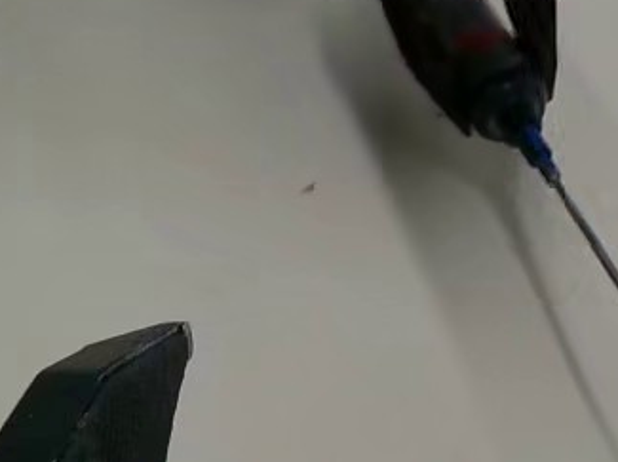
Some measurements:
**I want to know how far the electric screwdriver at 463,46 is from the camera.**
approx. 29.3 centimetres

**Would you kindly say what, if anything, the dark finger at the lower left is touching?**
The dark finger at the lower left does not appear to be touching any object.

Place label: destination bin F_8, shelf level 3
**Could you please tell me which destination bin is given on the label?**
Bin F_8

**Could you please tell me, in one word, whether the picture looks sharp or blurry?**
Blurry

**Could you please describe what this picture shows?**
A dark tool-like object with a blue collar and a thin metal shaft is at the upper right over a plain pale surface, casting a shadow, with a dark gripper finger at the lower left.

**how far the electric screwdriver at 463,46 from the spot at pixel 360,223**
approx. 8.4 centimetres

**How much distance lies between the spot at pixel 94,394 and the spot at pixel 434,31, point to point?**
approx. 25.2 centimetres

